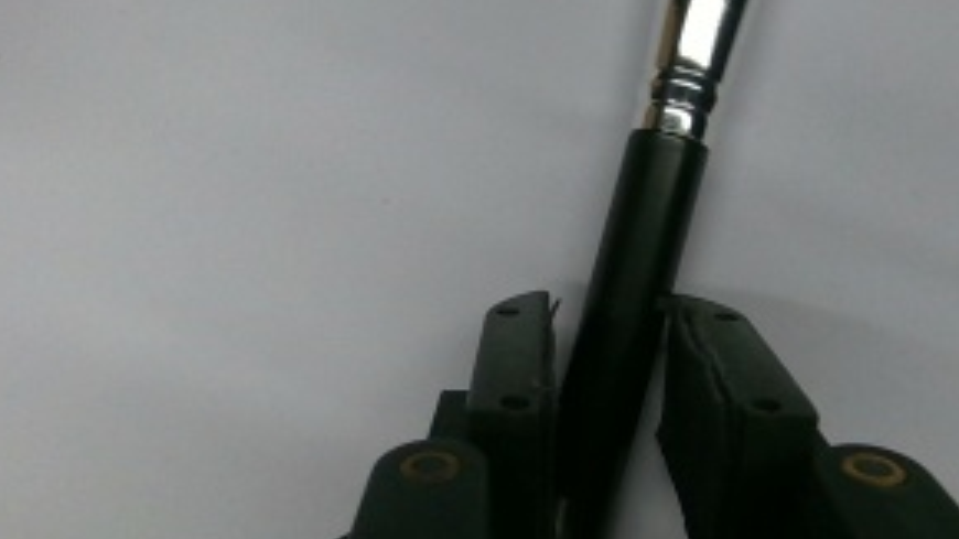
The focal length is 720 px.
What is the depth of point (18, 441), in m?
0.115
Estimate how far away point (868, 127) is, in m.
0.109
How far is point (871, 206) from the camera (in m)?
0.108
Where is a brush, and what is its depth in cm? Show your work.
Pixel: (626, 362)
Opposite edges: (592, 272), (669, 292)
Size in pixels = √((669 − 592)² + (292 − 272)²) = 80 px
True size ≈ 1.0 cm
Distance from the camera = focal length × true size ÷ size in pixels = 720 × 1.0 ÷ 80 = 9.0 cm
